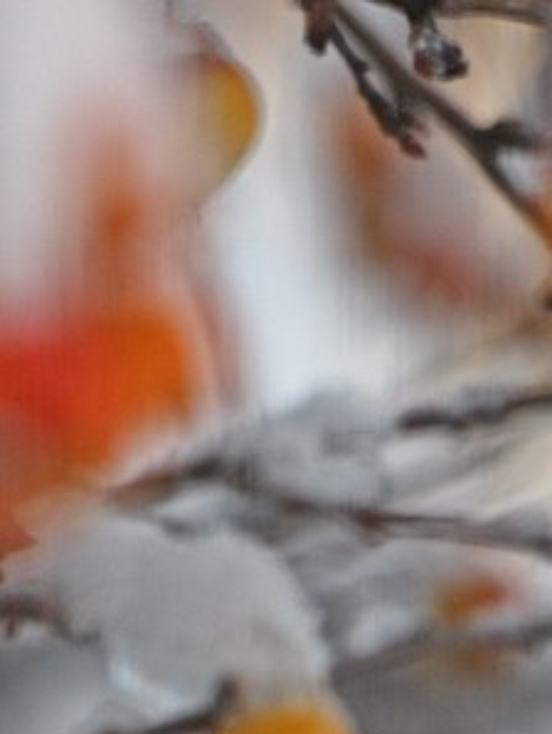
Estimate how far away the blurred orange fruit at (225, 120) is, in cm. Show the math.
Edge pixels: (196, 40), (217, 193)
Physical size ≈ 2.7 cm
Size in pixels = √((217 − 196)² + (193 − 40)²) = 154 px
Focal length ≈ 34230 px
Distance from the camera = focal length × physical size ÷ size in pixels = 34230 × 2.7 ÷ 154 = 600.1 cm
